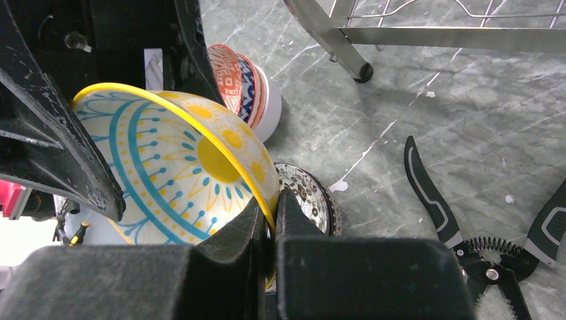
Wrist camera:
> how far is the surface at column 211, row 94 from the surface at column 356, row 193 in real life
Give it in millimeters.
~191 millimeters
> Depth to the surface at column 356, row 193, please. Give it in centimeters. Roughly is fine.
~30 centimeters
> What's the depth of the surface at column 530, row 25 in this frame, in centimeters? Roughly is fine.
~24 centimeters
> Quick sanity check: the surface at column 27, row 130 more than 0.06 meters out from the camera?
yes
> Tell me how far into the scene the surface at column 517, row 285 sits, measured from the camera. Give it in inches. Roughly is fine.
~8 inches
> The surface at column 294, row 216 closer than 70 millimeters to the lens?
no
